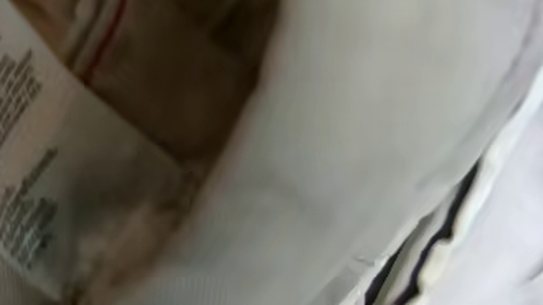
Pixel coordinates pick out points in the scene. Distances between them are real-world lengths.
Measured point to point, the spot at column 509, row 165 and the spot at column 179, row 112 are 5.5 in apart.
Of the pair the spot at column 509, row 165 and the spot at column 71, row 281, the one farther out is the spot at column 509, row 165.
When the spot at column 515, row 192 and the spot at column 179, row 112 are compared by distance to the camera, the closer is the spot at column 179, row 112.
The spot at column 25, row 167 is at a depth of 6.5 in.
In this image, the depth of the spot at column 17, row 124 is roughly 6.4 in.
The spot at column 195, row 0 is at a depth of 7.1 in.
